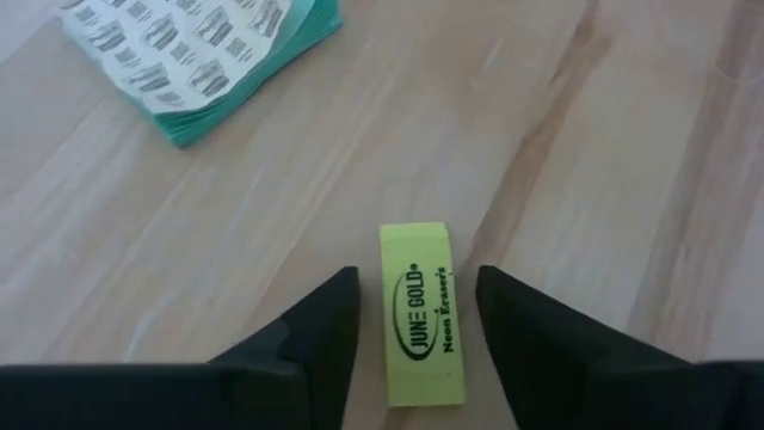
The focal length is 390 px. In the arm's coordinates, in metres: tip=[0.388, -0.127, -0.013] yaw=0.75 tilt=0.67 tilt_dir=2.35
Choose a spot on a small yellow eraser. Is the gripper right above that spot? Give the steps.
Small yellow eraser: at (421, 313)
Where the gripper would land: (420, 285)
Error right in the image ≈ 0.000 m
Error up in the image ≈ -0.007 m
Image right, in the arm's axes = (cos(yaw), sin(yaw)) = (cos(0.75), sin(0.75)) = (0.732, 0.682)
Image up, in the arm's axes = (-sin(yaw), cos(yaw)) = (-0.682, 0.732)
Move = error right * image right + error up * image up = 0.000 * (0.732, 0.682) + (-0.007) * (-0.682, 0.732) = (0.005, -0.005) m
New position = tip + move = (0.388, -0.127) + (0.005, -0.005) = (0.393, -0.132) m
Length of the move = sqrt(0.005^2 + (-0.005)^2) = 0.007 m
Lined up (within 0.02 m)? 0.007 < 0.02, so yes
